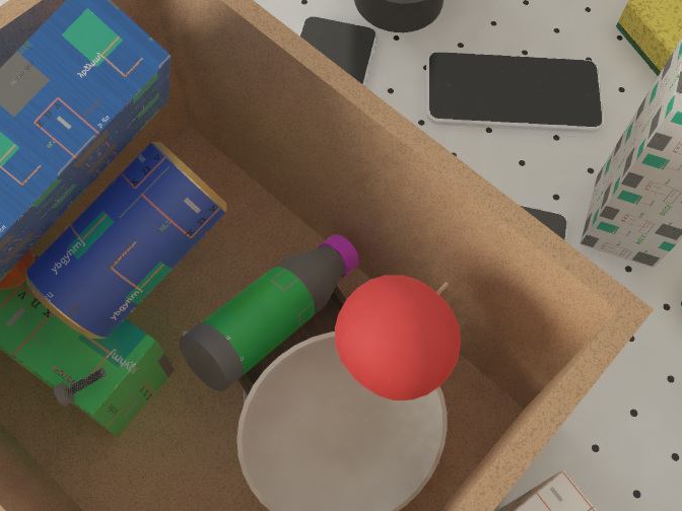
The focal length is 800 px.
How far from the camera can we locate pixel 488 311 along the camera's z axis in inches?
20.96

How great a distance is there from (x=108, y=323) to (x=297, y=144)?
0.176 m

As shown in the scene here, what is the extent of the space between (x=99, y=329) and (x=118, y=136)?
12.6cm

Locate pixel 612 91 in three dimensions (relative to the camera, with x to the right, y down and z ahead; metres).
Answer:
(0.253, -0.153, 0.739)

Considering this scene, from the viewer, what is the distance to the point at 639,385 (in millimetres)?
623

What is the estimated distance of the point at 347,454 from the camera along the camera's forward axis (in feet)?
1.767

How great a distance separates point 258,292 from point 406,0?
1.090 ft

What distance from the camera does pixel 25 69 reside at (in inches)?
15.28

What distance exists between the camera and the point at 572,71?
0.737 m

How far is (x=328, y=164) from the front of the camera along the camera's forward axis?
552 mm

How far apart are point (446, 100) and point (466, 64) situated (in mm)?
46

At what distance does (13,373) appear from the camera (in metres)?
0.617

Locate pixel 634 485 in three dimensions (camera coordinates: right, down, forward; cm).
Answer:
(22.0, 17.2, 59.2)

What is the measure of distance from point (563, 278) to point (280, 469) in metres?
0.225

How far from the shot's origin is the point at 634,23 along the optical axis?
0.742 meters

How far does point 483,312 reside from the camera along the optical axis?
0.540m

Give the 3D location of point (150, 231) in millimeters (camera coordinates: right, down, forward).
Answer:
(-118, -15, 502)

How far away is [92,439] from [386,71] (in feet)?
1.334

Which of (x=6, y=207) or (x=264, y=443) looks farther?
(x=264, y=443)
